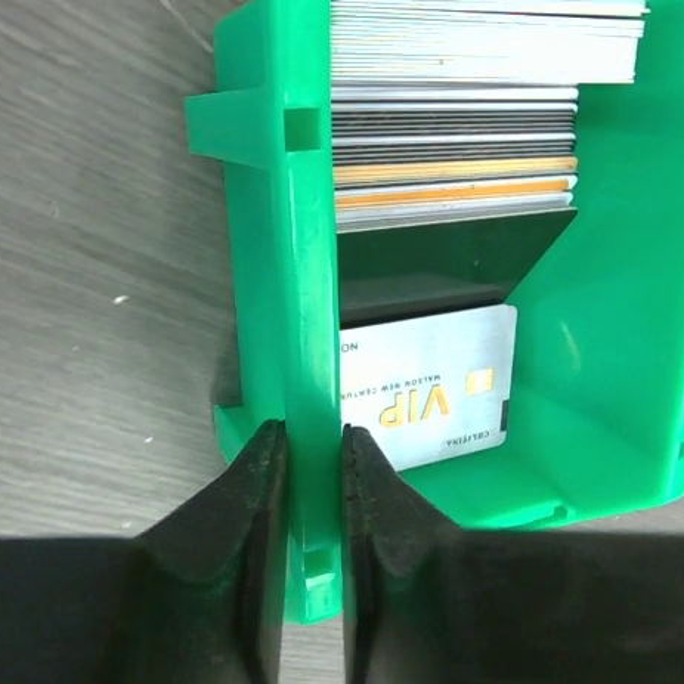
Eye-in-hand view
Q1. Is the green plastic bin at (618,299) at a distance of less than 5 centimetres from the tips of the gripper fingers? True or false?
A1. false

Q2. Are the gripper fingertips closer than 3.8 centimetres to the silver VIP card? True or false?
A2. false

